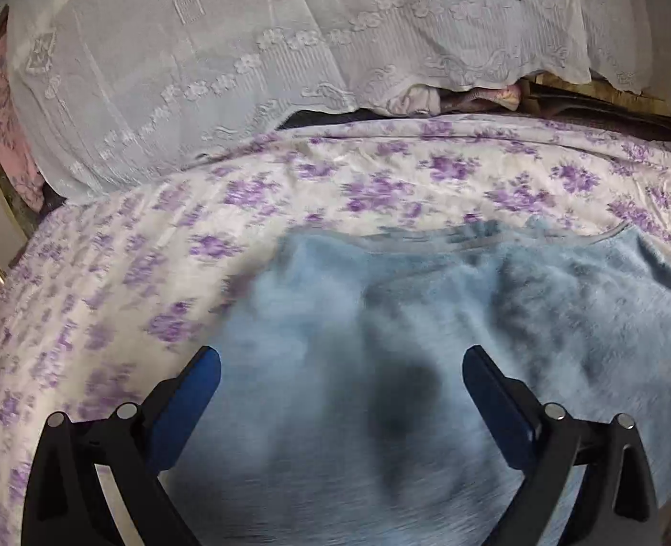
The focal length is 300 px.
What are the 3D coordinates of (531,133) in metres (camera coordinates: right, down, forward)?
(0.245, -0.174, 0.279)

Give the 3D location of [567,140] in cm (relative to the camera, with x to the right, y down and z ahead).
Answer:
(29.1, -16.5, 25.5)

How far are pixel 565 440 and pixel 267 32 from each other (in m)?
0.593

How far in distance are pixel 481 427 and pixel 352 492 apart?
6.2cm

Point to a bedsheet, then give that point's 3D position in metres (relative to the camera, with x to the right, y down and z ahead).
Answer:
(106, 288), at (-0.286, 0.021, 0.284)

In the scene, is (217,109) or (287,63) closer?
(287,63)

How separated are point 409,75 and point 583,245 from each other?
0.397 m

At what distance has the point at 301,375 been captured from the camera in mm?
150

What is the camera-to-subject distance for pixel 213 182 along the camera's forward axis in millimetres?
380

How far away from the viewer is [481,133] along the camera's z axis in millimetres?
307

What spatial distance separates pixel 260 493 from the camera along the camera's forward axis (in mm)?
103

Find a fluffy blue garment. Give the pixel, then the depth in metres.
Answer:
(393, 336), 0.152 metres

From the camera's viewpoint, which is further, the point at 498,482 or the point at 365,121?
the point at 365,121

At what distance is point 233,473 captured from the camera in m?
0.111

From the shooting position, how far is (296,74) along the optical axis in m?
0.430

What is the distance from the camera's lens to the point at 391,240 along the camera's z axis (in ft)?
0.664

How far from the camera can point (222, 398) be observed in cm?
14.1

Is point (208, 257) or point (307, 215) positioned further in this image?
point (307, 215)

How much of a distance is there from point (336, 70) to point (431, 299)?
455 millimetres
